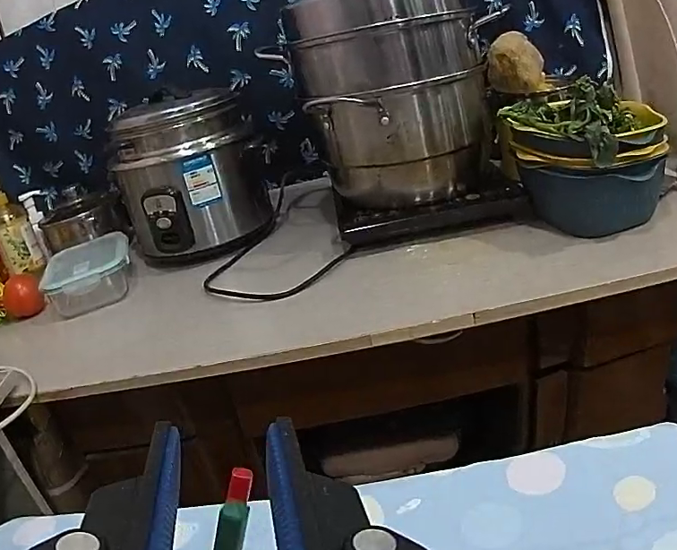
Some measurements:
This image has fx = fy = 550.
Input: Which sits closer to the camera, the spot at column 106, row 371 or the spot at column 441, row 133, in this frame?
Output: the spot at column 106, row 371
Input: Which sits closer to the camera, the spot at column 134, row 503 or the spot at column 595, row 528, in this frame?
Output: the spot at column 134, row 503
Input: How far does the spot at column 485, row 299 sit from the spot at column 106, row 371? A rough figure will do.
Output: 46 centimetres
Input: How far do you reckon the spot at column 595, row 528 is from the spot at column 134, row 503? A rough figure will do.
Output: 37 centimetres
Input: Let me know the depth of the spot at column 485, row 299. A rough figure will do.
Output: 61 centimetres
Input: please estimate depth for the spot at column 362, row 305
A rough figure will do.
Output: 66 centimetres
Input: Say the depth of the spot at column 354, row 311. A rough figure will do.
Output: 65 centimetres
